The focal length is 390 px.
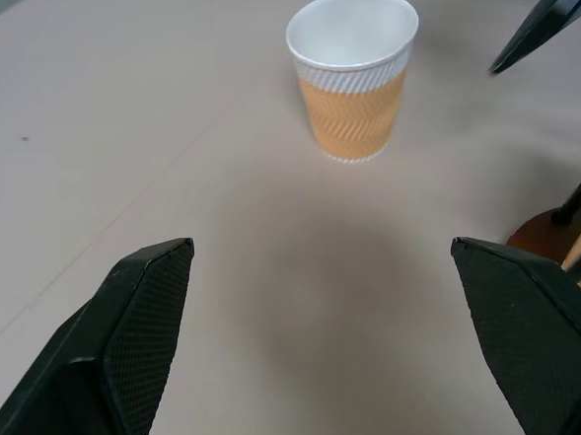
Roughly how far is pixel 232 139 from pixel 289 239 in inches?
4.19

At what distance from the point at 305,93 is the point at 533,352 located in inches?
8.03

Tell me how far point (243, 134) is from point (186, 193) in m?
0.066

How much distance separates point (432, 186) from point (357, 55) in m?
0.099

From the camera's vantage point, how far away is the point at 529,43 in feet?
0.514

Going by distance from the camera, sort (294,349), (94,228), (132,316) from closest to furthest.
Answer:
(132,316)
(294,349)
(94,228)

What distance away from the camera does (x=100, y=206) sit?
299mm

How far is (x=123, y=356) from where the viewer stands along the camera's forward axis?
0.206 feet

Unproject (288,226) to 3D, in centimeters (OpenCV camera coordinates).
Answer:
(-0.1, 0.6, 25.7)

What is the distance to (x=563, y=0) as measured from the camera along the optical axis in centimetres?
14.3

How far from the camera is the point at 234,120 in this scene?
32.1cm

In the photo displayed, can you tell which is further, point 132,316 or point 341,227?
point 341,227

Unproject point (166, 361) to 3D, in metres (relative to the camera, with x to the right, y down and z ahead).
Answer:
(-0.026, 0.031, 0.081)

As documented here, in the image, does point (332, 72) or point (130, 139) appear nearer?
point (332, 72)

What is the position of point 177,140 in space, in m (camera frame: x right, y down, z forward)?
(-0.094, -0.064, 0.322)

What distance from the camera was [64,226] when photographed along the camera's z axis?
11.61 inches

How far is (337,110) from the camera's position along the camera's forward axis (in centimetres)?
23.3

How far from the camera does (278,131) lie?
1.000ft

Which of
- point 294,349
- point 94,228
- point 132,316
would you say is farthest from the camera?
point 94,228

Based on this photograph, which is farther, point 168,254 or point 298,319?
point 298,319

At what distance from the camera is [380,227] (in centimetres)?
24.5

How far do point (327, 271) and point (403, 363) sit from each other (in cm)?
6.8

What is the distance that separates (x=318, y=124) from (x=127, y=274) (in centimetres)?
20.7
